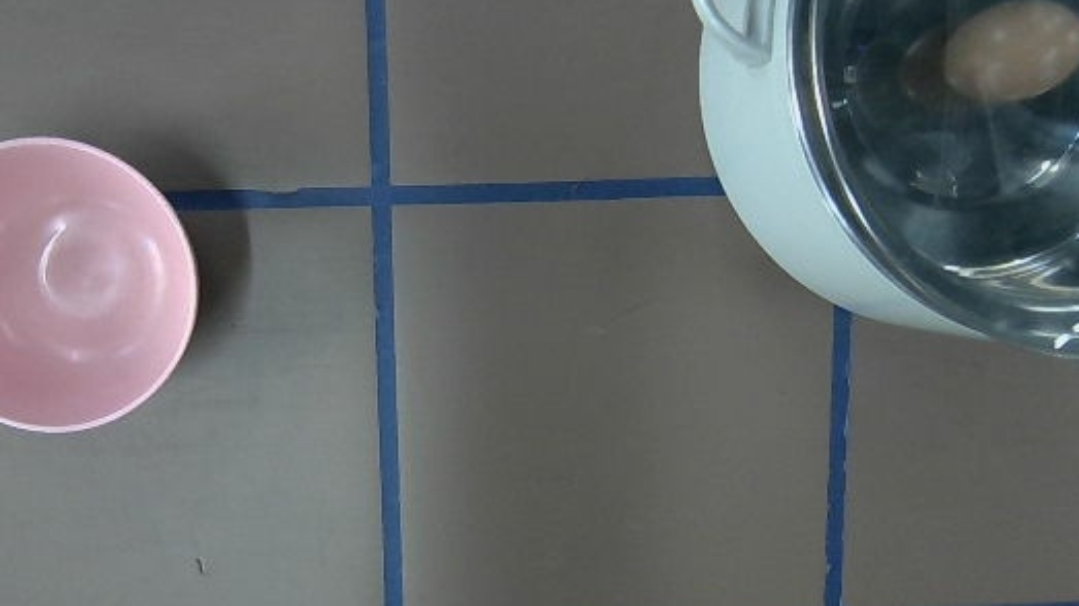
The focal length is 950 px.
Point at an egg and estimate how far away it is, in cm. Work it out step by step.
Position in the image: (1020, 48)
Endpoints: (1016, 1), (1016, 99)
Apparent size = 99 − 1 = 98 px
Actual size ≈ 4.3 cm
Distance from the camera = focal length × actual size / apparent size = 950 × 4.3 / 98 = 41.7 cm
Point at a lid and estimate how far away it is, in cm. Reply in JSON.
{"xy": [960, 104], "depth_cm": 44.8}
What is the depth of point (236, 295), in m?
0.490
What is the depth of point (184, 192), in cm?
48.3
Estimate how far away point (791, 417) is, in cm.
50.6
